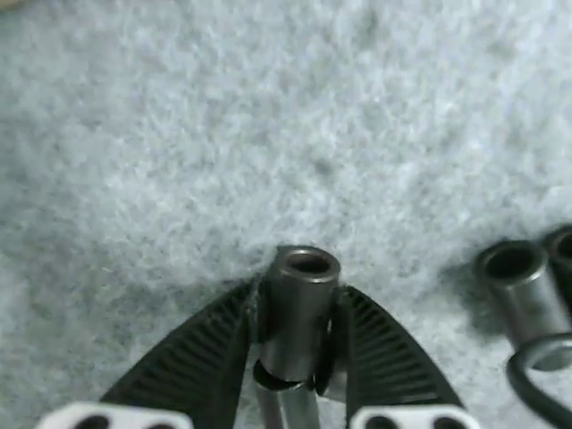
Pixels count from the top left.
Input: Does the gap between the lens and the spot at (407, 416) exceed 30 millimeters?
a) No
b) Yes
Output: b) Yes
Input: depth from camera for the spot at (46, 67)
a) 160 millimeters
b) 86 millimeters
Output: b) 86 millimeters
Input: Kindly provide the distance between the spot at (46, 67) and the spot at (403, 207).
a) 227 millimeters
b) 140 millimeters
c) 87 millimeters
Output: c) 87 millimeters
Input: Range to the spot at (316, 214)?
a) 101 millimeters
b) 161 millimeters
Output: a) 101 millimeters
Input: Quick one: depth of the spot at (256, 165)?
a) 95 millimeters
b) 156 millimeters
Output: a) 95 millimeters
Input: How far into the scene is the spot at (403, 207), counting from the camera?
a) 101 millimeters
b) 49 millimeters
Output: a) 101 millimeters
Input: How far is the spot at (224, 116) from where the picture was taken?
a) 294 millimeters
b) 90 millimeters
c) 163 millimeters
Output: b) 90 millimeters
Input: What depth would a depth sensor at the camera report for the spot at (310, 210)?
a) 101 millimeters
b) 182 millimeters
Output: a) 101 millimeters
